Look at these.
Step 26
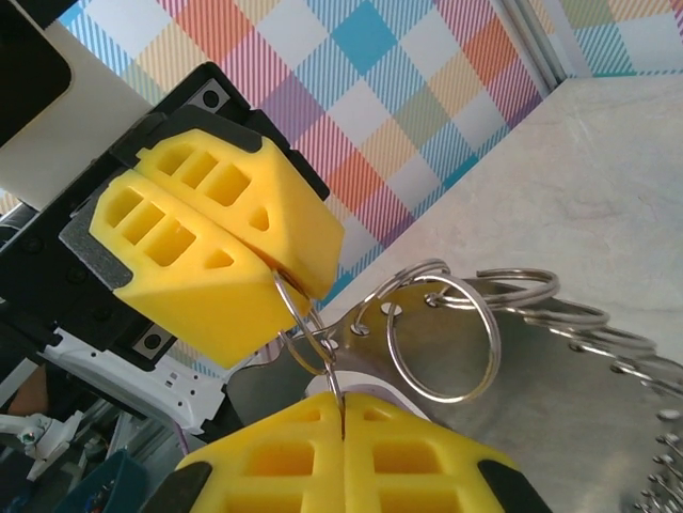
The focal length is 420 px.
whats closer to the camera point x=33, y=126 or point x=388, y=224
Point x=33, y=126 is closest.
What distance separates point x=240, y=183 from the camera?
Roughly 0.103 m from the viewpoint.
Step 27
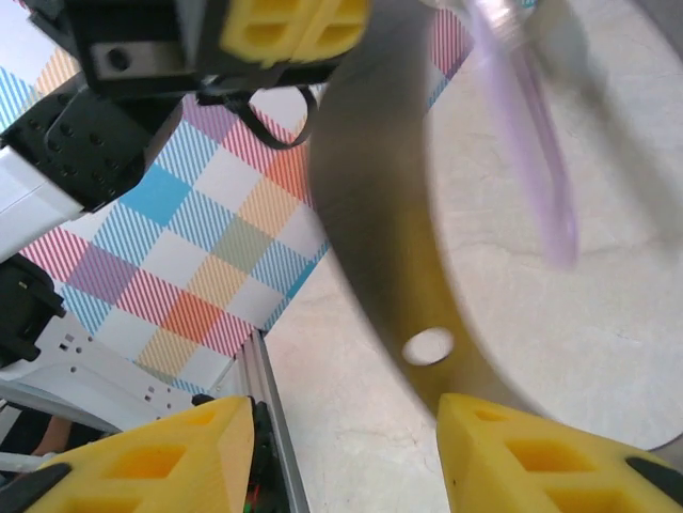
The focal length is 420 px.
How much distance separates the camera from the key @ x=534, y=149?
Roughly 0.470 m.
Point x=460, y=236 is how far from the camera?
Looks like 0.493 m.
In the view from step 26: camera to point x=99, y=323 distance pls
Looks like 0.138 m.
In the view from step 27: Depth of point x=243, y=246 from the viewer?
Its depth is about 0.785 m.
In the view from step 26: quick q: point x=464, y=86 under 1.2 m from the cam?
Yes.
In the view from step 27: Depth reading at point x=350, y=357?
Approximately 0.543 m.
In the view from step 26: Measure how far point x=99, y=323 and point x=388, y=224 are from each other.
approx 0.741 m
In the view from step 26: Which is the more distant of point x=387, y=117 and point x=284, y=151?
The farther one is point x=387, y=117.
